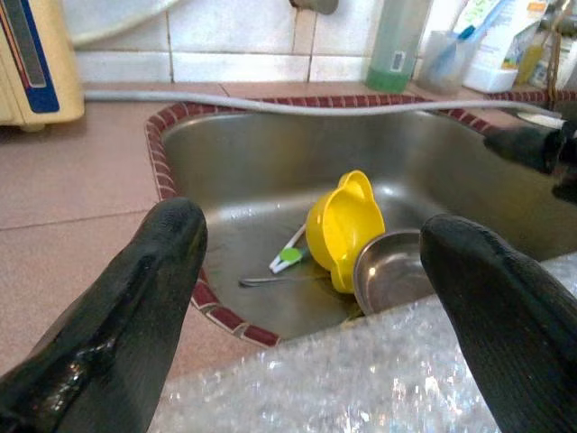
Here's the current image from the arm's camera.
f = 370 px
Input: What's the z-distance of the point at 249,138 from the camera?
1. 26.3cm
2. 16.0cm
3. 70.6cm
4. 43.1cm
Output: 4.
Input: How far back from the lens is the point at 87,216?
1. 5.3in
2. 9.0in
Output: 2.
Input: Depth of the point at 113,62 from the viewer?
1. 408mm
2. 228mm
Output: 1.
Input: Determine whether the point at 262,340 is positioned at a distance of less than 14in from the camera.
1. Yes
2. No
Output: 1.
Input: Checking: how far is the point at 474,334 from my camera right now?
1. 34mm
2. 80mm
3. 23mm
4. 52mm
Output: 2.
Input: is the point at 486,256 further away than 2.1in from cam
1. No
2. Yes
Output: 2.
